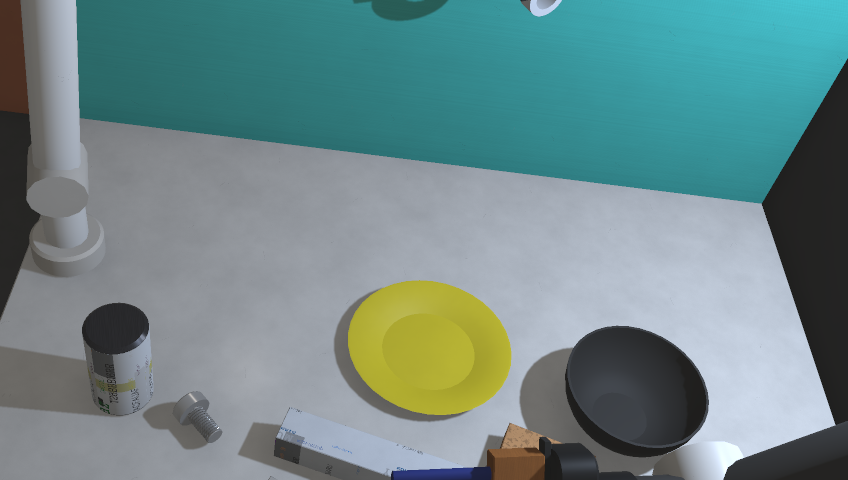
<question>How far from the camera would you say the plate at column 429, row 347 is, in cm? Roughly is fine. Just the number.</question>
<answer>118</answer>
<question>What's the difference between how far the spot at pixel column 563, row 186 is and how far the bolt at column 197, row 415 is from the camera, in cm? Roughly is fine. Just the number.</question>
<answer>39</answer>
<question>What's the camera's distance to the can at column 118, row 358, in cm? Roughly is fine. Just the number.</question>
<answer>97</answer>
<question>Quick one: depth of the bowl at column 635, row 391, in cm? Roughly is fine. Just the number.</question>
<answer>118</answer>
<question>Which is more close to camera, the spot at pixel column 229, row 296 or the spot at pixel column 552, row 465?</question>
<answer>spot at pixel column 552, row 465</answer>
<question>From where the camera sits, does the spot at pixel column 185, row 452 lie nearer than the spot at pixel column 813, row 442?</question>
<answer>No.</answer>
